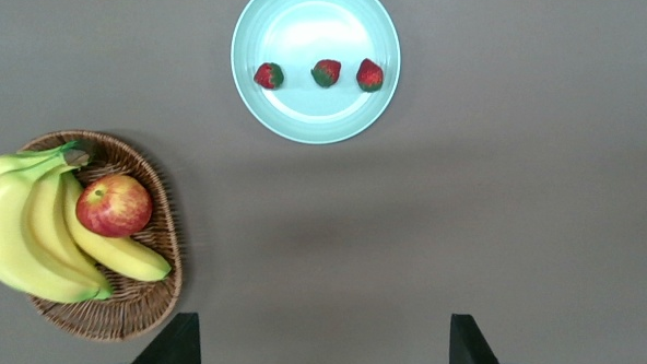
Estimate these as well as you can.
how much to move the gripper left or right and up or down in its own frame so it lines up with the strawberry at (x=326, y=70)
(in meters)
left 0.022 m, up 0.140 m
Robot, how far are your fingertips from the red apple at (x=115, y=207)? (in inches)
16.2 in
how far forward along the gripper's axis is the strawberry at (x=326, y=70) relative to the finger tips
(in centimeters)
34.1 cm
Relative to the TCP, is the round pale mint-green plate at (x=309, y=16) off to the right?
no
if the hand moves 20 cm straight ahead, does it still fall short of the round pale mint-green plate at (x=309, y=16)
yes
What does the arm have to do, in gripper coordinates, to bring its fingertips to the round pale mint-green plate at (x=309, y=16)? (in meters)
left 0.042 m, up 0.206 m, forward 0.360 m
